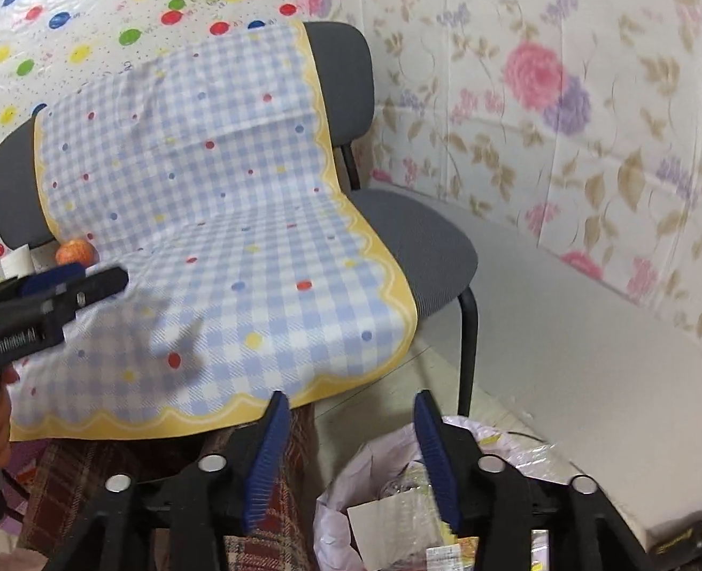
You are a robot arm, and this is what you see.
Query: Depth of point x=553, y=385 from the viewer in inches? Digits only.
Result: 21.3
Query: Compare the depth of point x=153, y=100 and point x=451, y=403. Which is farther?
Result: point x=451, y=403
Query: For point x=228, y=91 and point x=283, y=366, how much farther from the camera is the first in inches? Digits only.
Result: 7.8
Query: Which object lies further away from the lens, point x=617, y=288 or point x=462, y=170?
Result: point x=462, y=170
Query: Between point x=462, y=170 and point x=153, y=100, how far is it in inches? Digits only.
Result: 22.7
